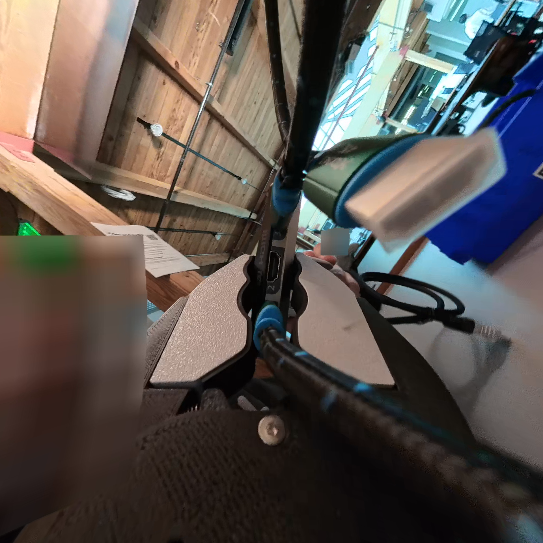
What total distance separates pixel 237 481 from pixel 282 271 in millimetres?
77

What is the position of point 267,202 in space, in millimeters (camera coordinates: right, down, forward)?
(-2, -31, 103)

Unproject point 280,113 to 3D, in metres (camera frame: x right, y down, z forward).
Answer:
(0.004, -0.075, 0.108)

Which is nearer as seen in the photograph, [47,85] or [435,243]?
[435,243]

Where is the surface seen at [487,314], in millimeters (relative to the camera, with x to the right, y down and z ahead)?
(263, 53, 278)

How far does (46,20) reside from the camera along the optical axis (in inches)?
47.95

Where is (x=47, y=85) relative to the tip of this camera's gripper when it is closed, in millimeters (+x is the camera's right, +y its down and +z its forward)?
(-1315, -1084, 1195)

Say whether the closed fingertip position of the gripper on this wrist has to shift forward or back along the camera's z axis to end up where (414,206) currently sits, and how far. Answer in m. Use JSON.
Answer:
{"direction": "back", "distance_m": 0.096}

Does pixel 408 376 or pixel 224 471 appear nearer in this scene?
pixel 224 471

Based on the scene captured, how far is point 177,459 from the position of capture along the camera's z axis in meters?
0.04

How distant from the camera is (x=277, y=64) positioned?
11.8cm

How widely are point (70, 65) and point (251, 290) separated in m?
1.99

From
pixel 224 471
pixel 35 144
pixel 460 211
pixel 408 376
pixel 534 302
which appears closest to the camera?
pixel 224 471

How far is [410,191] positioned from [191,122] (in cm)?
369.3

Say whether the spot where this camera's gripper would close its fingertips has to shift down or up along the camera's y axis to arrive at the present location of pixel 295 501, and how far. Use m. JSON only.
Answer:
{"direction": "down", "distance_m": 0.049}

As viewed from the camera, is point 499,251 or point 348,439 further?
point 499,251

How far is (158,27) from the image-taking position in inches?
84.10

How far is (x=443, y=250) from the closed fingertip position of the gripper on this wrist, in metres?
0.32

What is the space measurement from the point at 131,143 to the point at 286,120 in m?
3.16

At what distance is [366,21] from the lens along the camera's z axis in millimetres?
4354

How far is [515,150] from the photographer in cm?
27.8

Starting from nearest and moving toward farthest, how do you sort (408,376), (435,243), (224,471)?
(224,471), (408,376), (435,243)

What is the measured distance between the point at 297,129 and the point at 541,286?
1.057 ft

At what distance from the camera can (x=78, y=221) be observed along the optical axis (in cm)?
109.5

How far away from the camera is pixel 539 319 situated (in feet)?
0.70

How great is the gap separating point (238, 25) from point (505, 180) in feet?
10.73

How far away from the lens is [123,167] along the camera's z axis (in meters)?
2.59
